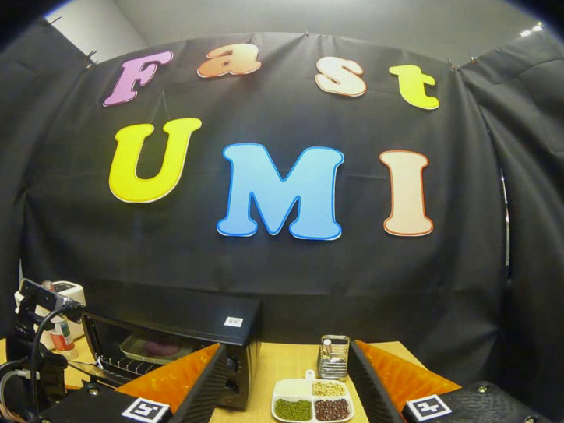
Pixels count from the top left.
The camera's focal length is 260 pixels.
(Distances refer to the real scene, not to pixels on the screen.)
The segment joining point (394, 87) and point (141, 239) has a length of 1.018 meters.
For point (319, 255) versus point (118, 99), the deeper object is point (118, 99).
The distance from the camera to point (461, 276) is 0.600 meters.
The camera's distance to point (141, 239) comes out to 0.652 meters.
